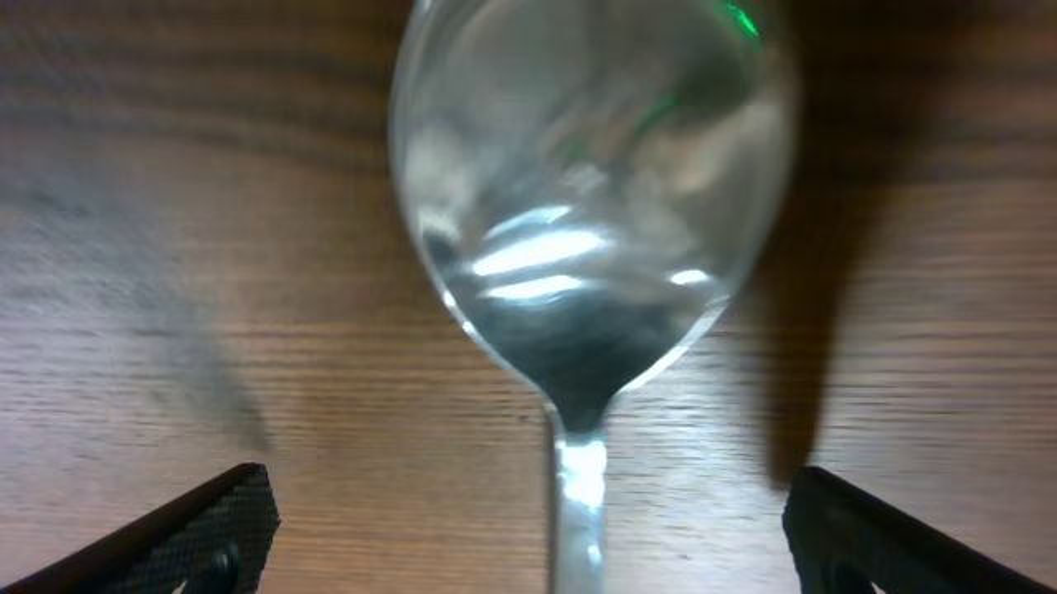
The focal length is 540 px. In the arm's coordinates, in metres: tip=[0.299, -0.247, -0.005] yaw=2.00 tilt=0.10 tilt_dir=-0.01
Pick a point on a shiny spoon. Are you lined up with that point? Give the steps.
Shiny spoon: at (587, 182)
Going straight down, the gripper lands at: (524, 467)
Error right in the image ~ 0.008 m
Error up in the image ~ 0.056 m
Image right, in the arm's axes = (cos(yaw), sin(yaw)) = (cos(2.00), sin(2.00)) = (-0.416, 0.909)
Image up, in the arm's axes = (-sin(yaw), cos(yaw)) = (-0.909, -0.416)
Move = error right * image right + error up * image up = 0.008 * (-0.416, 0.909) + 0.056 * (-0.909, -0.416) = (-0.054, -0.016) m
Goal = tip + move = (0.299, -0.247) + (-0.054, -0.016) = (0.245, -0.263) m
Length of the move = sqrt((-0.054)**2 + (-0.016)**2) = 0.056 m
Lined up (within 0.02 m)? 0.056 >= 0.02, so no
